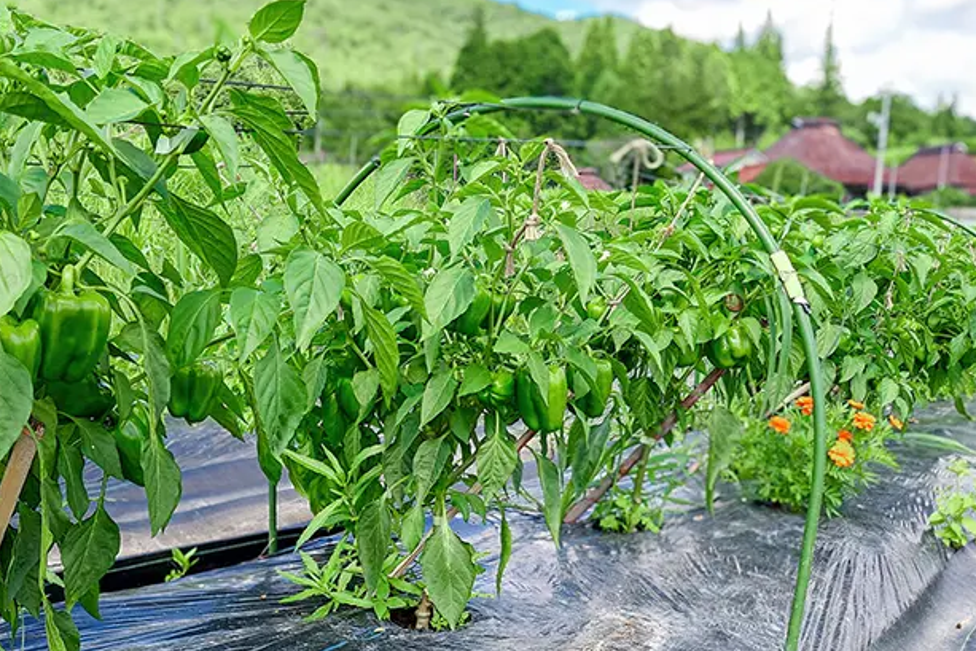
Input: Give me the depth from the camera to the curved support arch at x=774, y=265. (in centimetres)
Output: roughly 145.8 centimetres
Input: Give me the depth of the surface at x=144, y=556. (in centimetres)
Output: roughly 184.3 centimetres
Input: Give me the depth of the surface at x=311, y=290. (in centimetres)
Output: roughly 105.9 centimetres
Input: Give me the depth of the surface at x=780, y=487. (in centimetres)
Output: roughly 216.6 centimetres
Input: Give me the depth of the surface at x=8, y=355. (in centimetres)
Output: roughly 88.2 centimetres
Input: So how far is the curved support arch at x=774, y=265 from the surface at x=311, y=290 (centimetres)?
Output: roughly 66.8 centimetres
